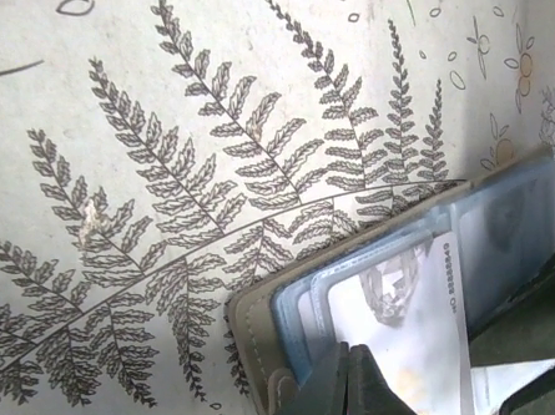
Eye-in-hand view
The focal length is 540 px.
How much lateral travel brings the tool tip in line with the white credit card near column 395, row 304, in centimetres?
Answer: Right: 1.4 cm
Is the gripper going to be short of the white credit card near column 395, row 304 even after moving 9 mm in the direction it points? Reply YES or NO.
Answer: YES
